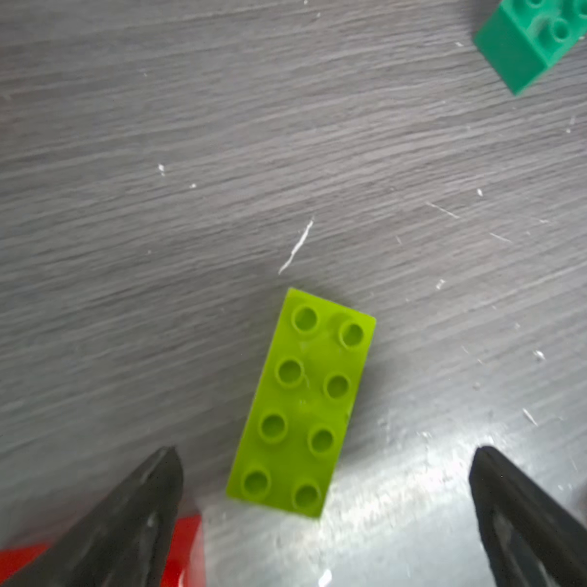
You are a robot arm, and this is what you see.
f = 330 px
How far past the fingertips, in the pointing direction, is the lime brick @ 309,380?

1.5 cm.

